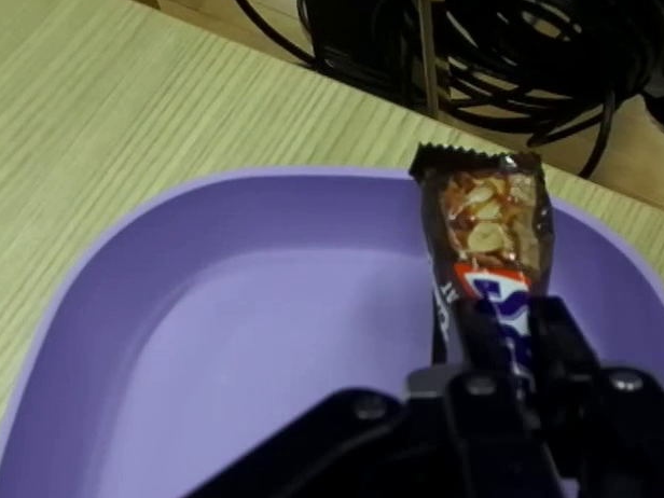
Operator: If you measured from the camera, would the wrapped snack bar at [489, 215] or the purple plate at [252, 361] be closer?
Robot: The wrapped snack bar.
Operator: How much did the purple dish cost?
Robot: I can't tell its price from the photo.
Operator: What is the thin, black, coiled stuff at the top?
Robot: Black cables
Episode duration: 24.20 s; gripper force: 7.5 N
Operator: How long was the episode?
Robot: The episode lasted 24.20 s.
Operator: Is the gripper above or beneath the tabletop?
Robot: Above
